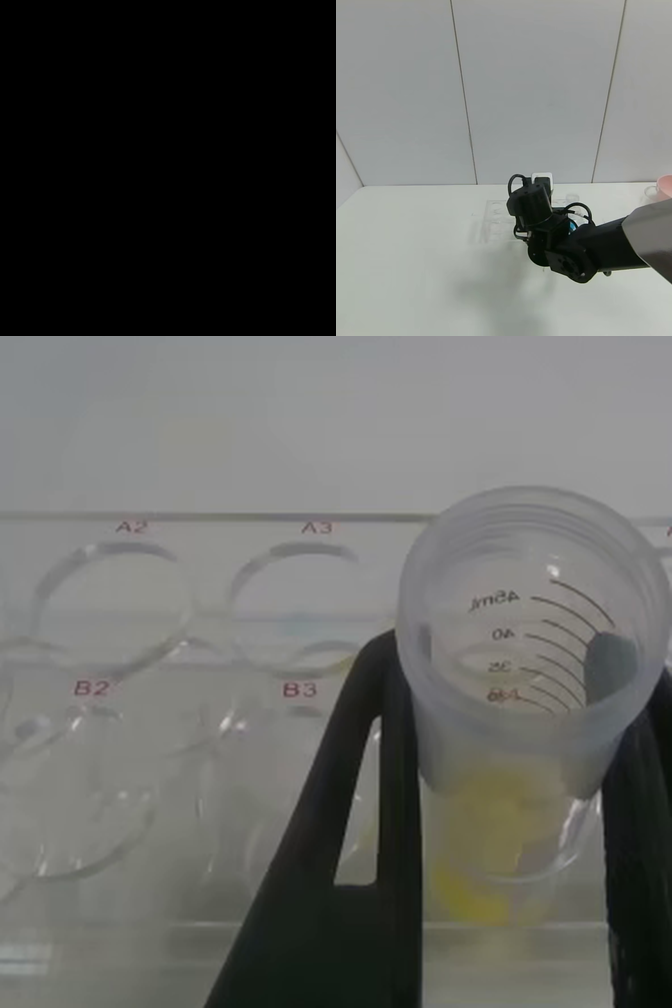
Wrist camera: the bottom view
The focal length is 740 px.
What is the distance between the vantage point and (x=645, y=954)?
7.8 cm

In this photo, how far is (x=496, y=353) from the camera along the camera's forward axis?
0.283m

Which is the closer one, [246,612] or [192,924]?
[192,924]

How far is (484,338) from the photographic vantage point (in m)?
0.288

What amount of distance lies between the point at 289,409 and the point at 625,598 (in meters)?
0.210

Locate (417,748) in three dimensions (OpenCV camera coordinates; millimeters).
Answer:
(12, 11, 104)

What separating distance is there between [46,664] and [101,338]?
0.152m

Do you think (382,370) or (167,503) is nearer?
(167,503)

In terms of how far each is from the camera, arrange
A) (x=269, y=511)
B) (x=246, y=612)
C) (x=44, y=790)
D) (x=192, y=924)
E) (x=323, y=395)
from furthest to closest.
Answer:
(x=323, y=395), (x=269, y=511), (x=246, y=612), (x=44, y=790), (x=192, y=924)

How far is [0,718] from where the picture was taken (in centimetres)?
22.3

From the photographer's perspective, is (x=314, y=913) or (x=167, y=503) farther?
(x=167, y=503)

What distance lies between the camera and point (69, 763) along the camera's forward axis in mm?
210

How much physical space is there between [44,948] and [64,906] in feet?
0.033

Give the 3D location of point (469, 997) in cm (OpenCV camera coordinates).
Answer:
(3.1, 7.7, 16.9)

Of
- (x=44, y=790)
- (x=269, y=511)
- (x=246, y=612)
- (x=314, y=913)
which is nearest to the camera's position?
(x=314, y=913)

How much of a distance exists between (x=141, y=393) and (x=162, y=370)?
0.046ft

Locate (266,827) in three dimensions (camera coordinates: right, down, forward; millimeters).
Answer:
(-17, 40, 193)

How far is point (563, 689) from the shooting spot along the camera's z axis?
12.1 cm

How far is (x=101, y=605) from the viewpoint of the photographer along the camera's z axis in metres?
0.242

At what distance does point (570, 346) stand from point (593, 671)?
8.60 inches

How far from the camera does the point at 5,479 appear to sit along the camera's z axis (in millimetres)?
275

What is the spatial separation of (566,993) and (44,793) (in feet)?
0.472

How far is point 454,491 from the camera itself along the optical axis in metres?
0.252
